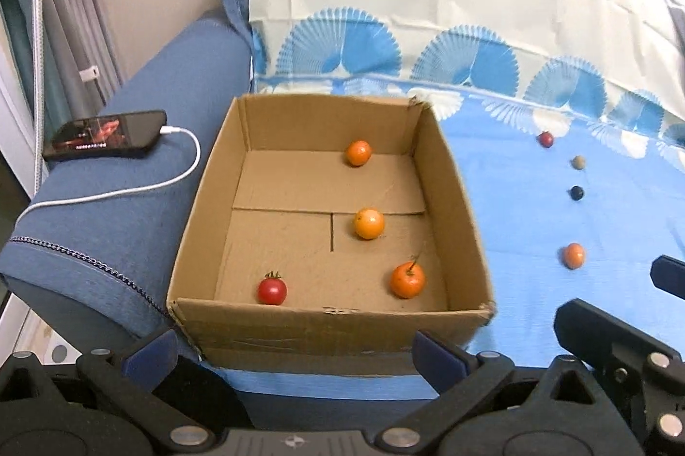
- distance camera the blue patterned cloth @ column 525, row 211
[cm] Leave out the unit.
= 49.2
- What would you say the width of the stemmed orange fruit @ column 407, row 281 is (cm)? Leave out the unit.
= 4.1
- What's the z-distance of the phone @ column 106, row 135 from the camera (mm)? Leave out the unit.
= 368
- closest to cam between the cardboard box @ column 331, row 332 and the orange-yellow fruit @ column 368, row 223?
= cardboard box
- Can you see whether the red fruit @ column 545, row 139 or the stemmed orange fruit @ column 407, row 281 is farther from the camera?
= red fruit
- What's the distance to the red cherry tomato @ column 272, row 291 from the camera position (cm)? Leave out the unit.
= 37.7
